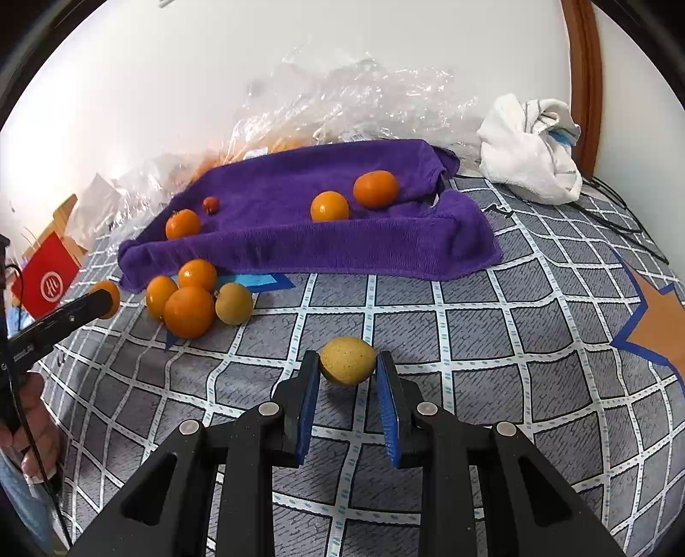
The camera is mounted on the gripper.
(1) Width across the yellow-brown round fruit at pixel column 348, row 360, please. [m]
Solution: 0.024 meters
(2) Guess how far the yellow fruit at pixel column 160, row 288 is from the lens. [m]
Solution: The yellow fruit at pixel column 160, row 288 sits about 0.173 meters away.
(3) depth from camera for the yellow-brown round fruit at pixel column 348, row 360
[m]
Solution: 0.106 meters, roughly.
